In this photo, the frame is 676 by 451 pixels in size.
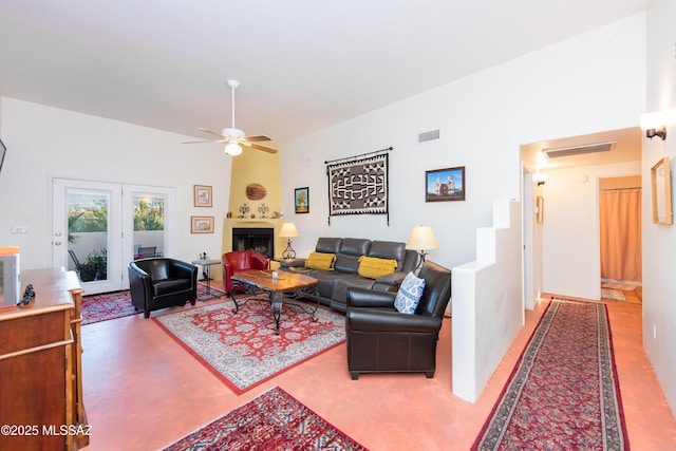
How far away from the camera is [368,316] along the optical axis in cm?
225

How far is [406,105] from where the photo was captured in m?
4.49

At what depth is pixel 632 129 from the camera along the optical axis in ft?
9.36

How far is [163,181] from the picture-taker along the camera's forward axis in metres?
5.72

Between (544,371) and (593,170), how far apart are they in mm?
3924

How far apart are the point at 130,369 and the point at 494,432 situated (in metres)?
2.92

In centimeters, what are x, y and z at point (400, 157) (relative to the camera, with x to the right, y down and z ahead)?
(102, -110, 459)

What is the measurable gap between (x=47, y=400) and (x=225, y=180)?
5625 mm

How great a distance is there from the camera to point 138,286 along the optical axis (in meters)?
3.89

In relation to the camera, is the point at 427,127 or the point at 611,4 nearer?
the point at 611,4

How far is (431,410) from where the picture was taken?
6.40ft

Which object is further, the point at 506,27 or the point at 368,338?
the point at 506,27

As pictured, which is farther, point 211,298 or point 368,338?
point 211,298

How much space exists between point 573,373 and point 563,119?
101 inches

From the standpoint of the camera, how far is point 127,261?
5.36 metres

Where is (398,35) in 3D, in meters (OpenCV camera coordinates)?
(0.63, -1.98, 2.94)

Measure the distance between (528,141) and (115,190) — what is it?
6627 mm

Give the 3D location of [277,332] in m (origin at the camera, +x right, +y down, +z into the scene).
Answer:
(-0.69, 1.22, 3.22)

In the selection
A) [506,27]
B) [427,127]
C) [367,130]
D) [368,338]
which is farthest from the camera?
[367,130]

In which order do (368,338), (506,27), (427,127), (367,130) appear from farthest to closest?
1. (367,130)
2. (427,127)
3. (506,27)
4. (368,338)

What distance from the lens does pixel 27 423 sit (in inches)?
53.9

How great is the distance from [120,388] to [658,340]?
4.34 metres

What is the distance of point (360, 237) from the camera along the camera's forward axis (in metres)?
5.17
